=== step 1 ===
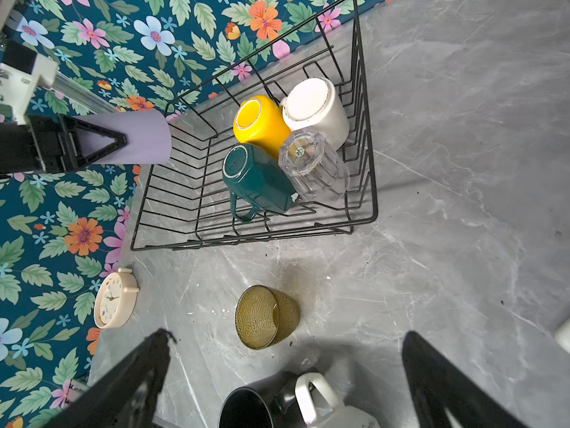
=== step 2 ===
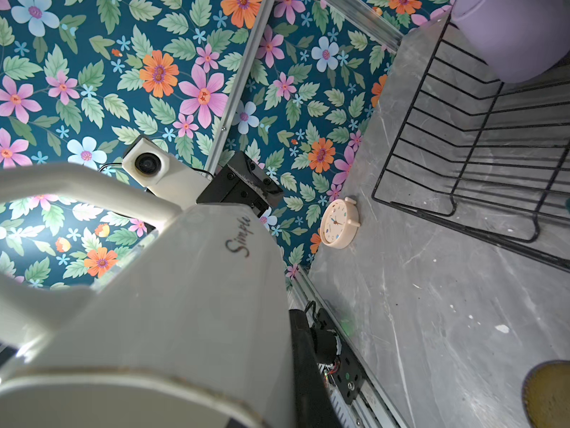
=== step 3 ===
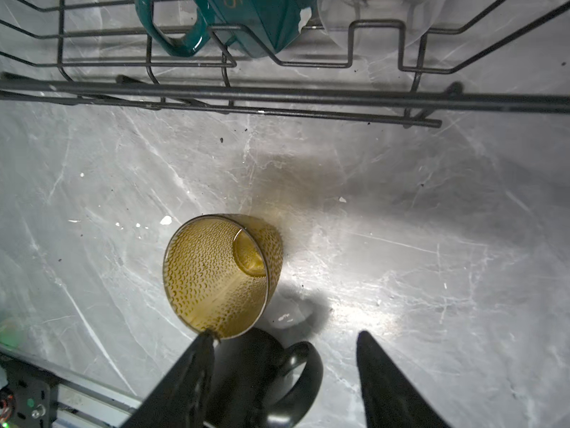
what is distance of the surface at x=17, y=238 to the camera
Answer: ~11.8 inches
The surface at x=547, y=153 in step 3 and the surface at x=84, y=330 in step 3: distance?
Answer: ~18.4 inches
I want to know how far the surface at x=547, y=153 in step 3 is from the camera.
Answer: ~6.6 inches
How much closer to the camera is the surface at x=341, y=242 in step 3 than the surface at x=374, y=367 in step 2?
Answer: 9.6 inches
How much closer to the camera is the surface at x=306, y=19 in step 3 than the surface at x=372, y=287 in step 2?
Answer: 13.6 inches
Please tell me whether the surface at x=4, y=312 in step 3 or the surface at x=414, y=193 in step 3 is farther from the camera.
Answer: The surface at x=4, y=312 in step 3
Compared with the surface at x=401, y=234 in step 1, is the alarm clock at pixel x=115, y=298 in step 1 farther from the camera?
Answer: Yes
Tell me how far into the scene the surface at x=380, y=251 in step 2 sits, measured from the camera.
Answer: ~20.5 inches
